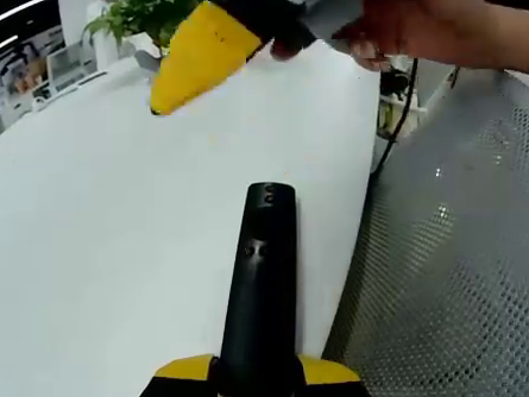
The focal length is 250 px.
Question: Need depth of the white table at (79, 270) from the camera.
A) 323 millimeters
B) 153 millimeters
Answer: B

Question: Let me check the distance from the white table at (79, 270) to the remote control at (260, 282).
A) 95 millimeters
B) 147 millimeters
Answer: B

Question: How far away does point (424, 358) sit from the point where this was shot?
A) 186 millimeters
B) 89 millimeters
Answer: B

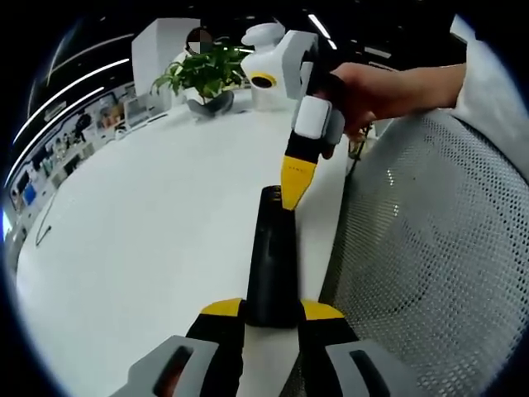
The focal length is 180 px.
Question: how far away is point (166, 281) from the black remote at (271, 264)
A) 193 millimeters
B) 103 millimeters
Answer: B

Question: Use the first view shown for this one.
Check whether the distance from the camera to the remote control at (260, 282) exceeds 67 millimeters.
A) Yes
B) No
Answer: A

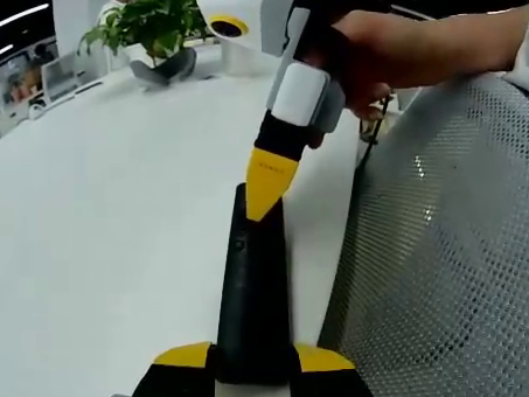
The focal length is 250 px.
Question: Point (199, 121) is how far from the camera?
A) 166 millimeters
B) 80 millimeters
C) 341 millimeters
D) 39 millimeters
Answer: C

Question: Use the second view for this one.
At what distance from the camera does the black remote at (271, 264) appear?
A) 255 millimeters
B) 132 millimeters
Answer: B

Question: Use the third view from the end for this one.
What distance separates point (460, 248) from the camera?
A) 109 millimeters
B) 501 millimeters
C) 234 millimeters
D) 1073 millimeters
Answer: A

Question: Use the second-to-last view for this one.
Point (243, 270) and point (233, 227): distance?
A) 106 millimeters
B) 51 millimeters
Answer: B

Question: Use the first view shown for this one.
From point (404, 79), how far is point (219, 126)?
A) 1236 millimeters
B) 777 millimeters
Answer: A

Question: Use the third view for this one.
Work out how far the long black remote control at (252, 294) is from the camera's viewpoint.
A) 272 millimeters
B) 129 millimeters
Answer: B

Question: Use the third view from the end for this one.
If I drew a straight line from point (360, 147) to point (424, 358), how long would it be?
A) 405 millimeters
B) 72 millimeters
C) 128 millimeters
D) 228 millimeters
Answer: D

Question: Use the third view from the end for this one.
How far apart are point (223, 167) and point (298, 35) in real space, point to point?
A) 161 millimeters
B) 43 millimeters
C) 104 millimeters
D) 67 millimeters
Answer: A

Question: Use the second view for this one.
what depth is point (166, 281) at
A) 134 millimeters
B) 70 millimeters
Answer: A

